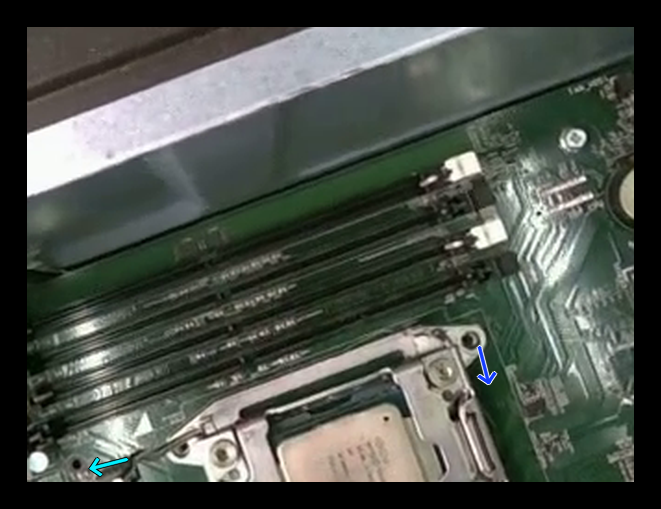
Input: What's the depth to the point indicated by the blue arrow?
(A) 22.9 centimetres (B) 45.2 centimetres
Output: (A)
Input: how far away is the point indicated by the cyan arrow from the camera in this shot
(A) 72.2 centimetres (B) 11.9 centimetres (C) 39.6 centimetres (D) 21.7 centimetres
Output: (D)
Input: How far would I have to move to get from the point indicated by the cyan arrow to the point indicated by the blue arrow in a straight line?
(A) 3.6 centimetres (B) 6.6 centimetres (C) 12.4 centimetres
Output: (C)
